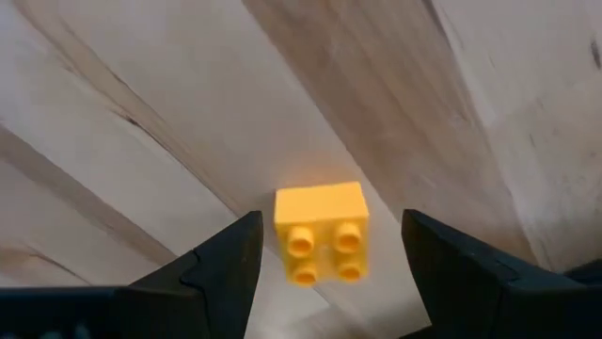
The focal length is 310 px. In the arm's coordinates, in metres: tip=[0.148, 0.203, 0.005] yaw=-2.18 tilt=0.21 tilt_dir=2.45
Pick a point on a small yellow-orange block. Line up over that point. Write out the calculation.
Small yellow-orange block: pixel (320, 234)
Where the gripper would land: (335, 221)
Gap right in the picture ≈ -0.006 m
Gap up in the picture ≈ 0.000 m
Picture right, in the arm's axes = (cos(yaw), sin(yaw)) = (cos(-2.18), sin(-2.18)) = (-0.572, -0.820)
Picture up, in the arm's axes = (-sin(yaw), cos(yaw)) = (0.820, -0.572)
Move = gap right * picture right + gap up * picture up = -0.006 * (-0.572, -0.820) + 0.000 * (0.820, -0.572) = (0.003, 0.005) m
Target = tip + move = (0.148, 0.203) + (0.003, 0.005) = (0.151, 0.208) m
Distance to move = sqrt(0.003^2 + 0.005^2) = 0.006 m
Lined up already (within 0.02 m)? 0.006 < 0.02, so yes
